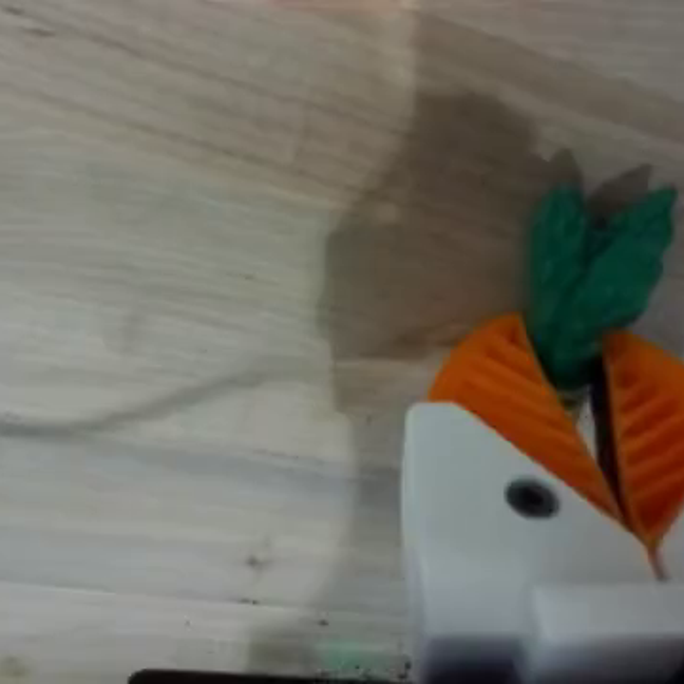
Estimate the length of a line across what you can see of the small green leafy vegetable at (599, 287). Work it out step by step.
True span ≈ 3.2 cm
Opposite edges: (529, 286), (653, 289)
Span in the image = √((653 - 529)² + (289 - 286)²) = 124 px
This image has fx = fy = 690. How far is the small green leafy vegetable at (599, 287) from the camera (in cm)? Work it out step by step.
Depth = focal length · true span / span in the image = 690 · 3.2 / 124 = 17.8 cm
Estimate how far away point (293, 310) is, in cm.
19.1
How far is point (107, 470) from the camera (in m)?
0.22
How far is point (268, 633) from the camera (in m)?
0.27
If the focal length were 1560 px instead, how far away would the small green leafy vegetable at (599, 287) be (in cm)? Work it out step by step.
Depth = focal length · true span / span in the image = 1560 · 3.2 / 124 = 40.3 cm
